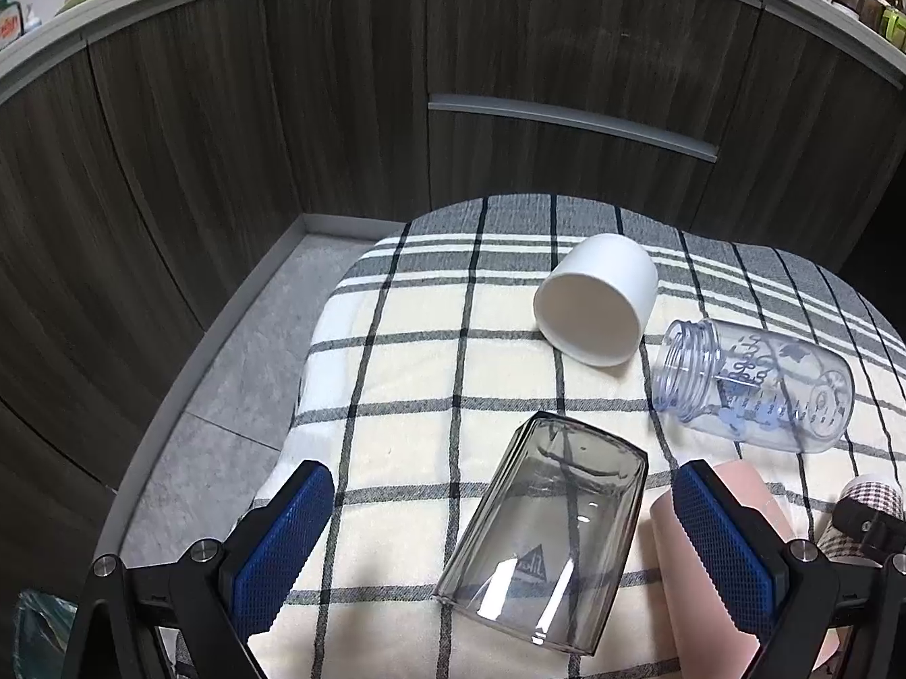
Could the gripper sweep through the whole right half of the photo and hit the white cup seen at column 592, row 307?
yes
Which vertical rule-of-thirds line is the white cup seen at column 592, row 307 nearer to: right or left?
right
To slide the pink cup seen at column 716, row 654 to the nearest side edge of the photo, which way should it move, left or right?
right
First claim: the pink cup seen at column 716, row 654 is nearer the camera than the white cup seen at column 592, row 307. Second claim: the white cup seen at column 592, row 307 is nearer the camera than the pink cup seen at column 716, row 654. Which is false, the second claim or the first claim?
the second claim
